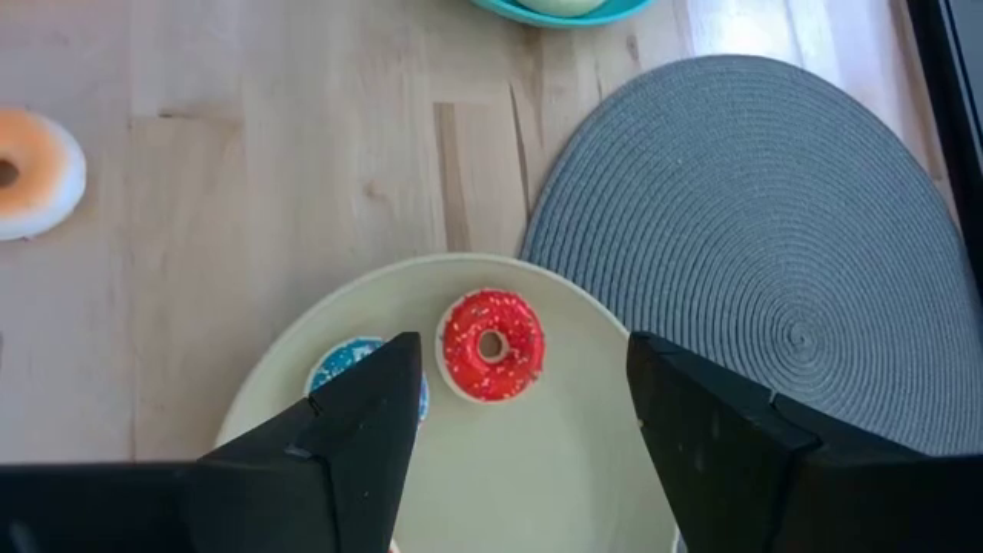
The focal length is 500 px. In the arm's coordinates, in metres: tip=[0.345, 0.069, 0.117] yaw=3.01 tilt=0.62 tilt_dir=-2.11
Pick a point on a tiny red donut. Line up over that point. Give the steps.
Tiny red donut: pixel (492, 344)
Going straight down, the gripper lands at: (441, 368)
Error right in the image ≈ 0.025 m
Error up in the image ≈ 0.011 m
Image right, in the arm's axes = (cos(yaw), sin(yaw)) = (cos(3.01), sin(3.01)) = (-0.991, 0.131)
Image up, in the arm's axes = (-sin(yaw), cos(yaw)) = (-0.131, -0.991)
Move = error right · image right + error up · image up = 0.025 · (-0.991, 0.131) + 0.011 · (-0.131, -0.991) = (-0.026, -0.008) m
Target = tip + move = (0.345, 0.069) + (-0.026, -0.008) = (0.319, 0.061) m
Length of the move = √((-0.026)² + (-0.008)²) = 0.027 m
Lined up to begin with (within 0.02 m)? 0.027 ≥ 0.02, so no
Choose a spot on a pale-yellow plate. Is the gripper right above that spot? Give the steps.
Pale-yellow plate: pixel (507, 476)
Going straight down, the gripper lands at: (441, 368)
Error right in the image ≈ 0.036 m
Error up in the image ≈ -0.050 m
Image right, in the arm's axes = (cos(yaw), sin(yaw)) = (cos(3.01), sin(3.01)) = (-0.991, 0.131)
Image up, in the arm's axes = (-sin(yaw), cos(yaw)) = (-0.131, -0.991)
Move = error right · image right + error up · image up = 0.036 · (-0.991, 0.131) + (-0.050) · (-0.131, -0.991) = (-0.029, 0.054) m
Target = tip + move = (0.345, 0.069) + (-0.029, 0.054) = (0.316, 0.123) m
Length of the move = √((-0.029)² + 0.054²) = 0.061 m
Lined up (within 0.02 m)? 0.061 ≥ 0.02, so no
